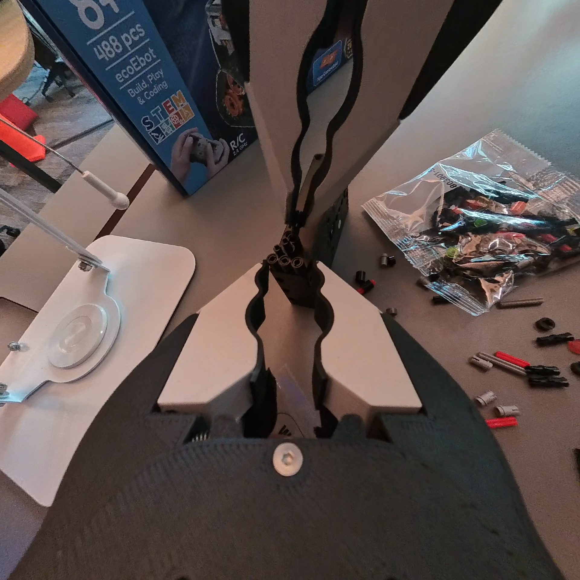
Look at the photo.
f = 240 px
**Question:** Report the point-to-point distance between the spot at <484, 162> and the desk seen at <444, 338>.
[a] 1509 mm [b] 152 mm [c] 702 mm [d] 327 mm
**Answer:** b

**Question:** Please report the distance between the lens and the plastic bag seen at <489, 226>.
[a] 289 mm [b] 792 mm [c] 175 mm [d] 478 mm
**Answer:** c

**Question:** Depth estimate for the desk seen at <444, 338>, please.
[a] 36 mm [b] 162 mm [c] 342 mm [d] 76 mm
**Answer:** b

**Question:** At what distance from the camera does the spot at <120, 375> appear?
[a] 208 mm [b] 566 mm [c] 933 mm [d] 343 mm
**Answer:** a

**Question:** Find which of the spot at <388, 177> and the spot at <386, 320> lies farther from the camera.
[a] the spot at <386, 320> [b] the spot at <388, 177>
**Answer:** b

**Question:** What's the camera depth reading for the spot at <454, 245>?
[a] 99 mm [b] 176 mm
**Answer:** b

